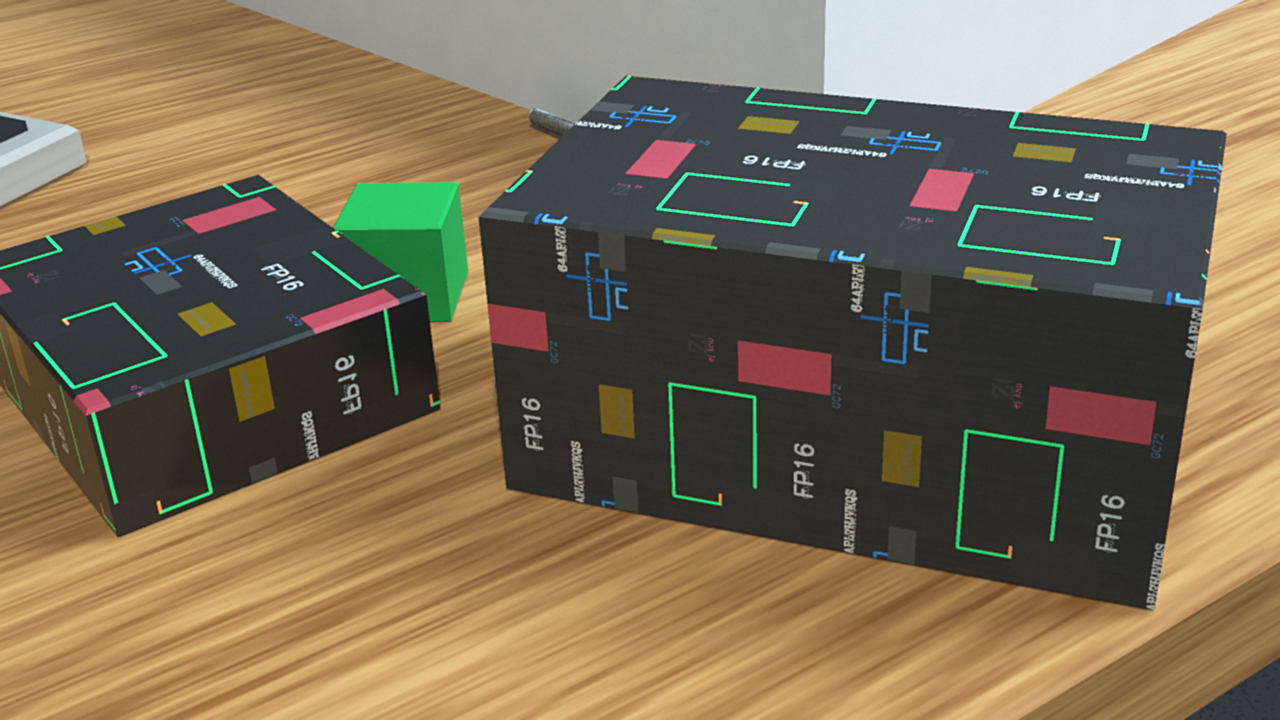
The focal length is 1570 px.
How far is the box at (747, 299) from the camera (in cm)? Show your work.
Actual span ≈ 12.1 cm
Edges: (482, 257), (1192, 371)
Span in the image = √((1192 − 482)² + (371 − 257)²) = 719 px
Depth = focal length × actual span / span in the image = 1570 × 12.1 / 719 = 26.4 cm
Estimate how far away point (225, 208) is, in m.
0.358
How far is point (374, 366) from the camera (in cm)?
31.8
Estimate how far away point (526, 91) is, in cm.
48.0
